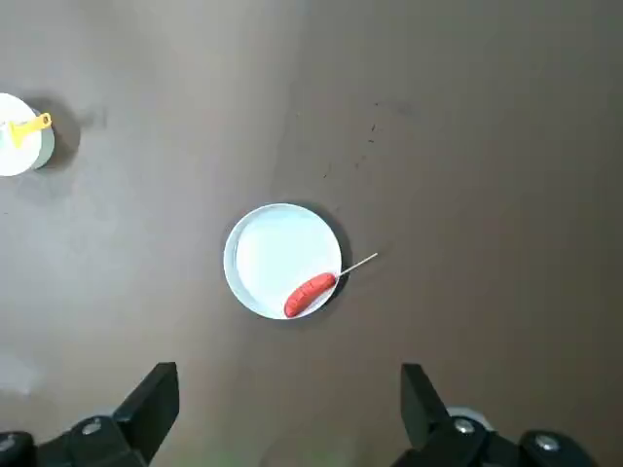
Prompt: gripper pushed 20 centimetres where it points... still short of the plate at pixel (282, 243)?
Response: Yes.

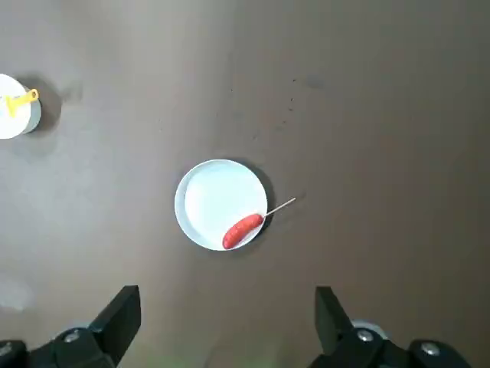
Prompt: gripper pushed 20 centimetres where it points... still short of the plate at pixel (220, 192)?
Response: Yes.

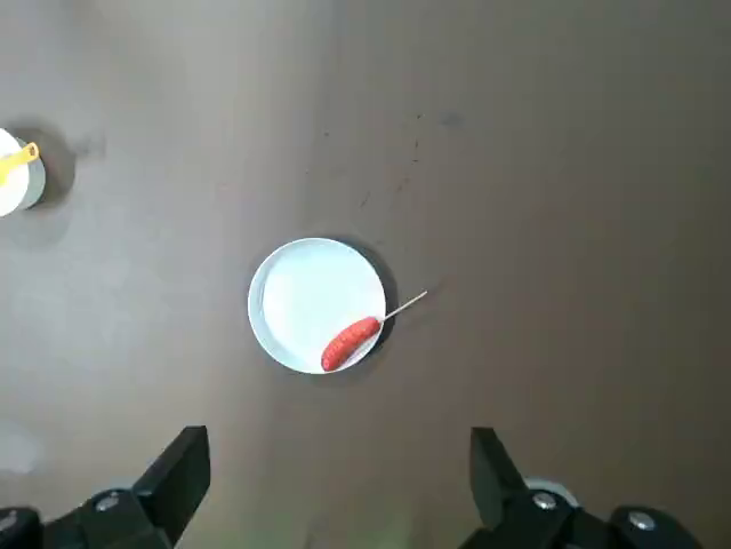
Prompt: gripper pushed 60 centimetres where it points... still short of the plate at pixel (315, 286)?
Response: No.

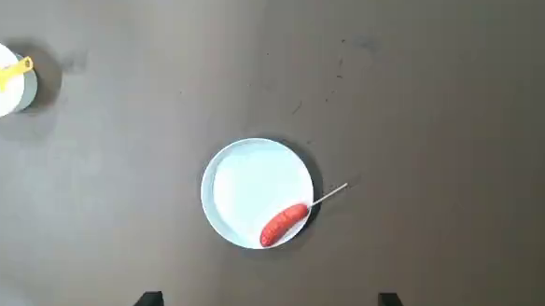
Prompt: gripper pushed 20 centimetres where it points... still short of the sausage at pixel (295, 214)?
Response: Yes.

